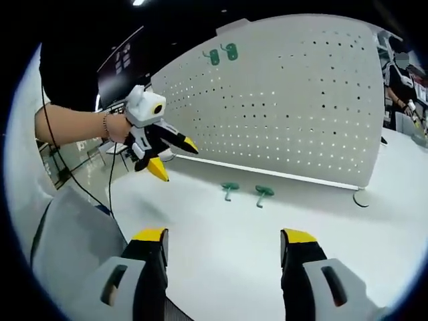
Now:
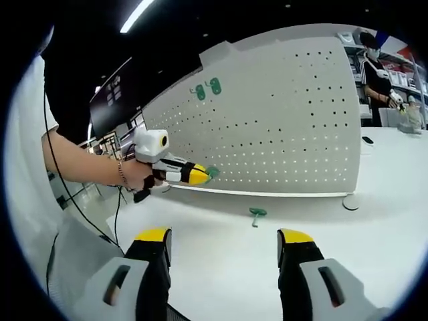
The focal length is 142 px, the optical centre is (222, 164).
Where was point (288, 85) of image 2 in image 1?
[311, 61]
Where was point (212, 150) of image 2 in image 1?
[221, 120]
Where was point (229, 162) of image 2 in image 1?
[239, 133]
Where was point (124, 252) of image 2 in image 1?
[120, 223]
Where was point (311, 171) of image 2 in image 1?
[325, 156]
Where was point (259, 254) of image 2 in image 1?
[260, 238]
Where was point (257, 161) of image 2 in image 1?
[269, 136]
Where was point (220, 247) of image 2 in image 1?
[219, 225]
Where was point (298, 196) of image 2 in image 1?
[308, 181]
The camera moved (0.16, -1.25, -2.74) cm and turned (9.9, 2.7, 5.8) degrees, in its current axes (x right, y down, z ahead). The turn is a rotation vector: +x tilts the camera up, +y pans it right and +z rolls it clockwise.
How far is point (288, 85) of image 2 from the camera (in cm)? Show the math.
In image 1: (311, 61)
Lens distortion: too large to triangulate
Depth by eye ~ 23.5 cm
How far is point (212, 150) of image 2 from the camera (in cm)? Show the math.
In image 1: (221, 120)
Lens distortion: small
With the camera's turn undone = (221, 120) rotated by (-9.9, -2.7, -5.8) degrees = (211, 146)
Parallax in y = 146 - 150 = -4 px, too small to triangulate
Depth by eye ~ 41.2 cm
